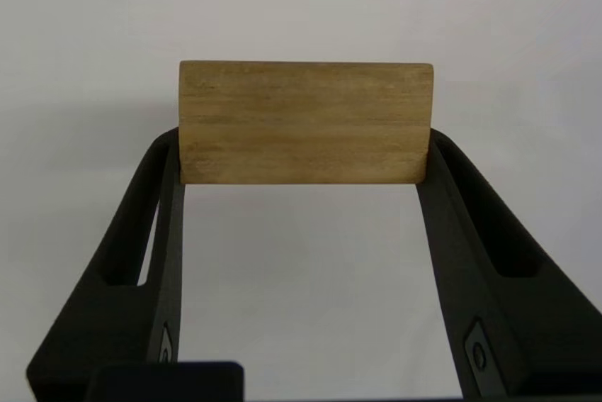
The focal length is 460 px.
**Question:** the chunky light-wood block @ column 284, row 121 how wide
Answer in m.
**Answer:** 0.030

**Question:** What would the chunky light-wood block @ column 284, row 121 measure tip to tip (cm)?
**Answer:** 6.3

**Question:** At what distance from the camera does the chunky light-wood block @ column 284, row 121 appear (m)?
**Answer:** 0.114

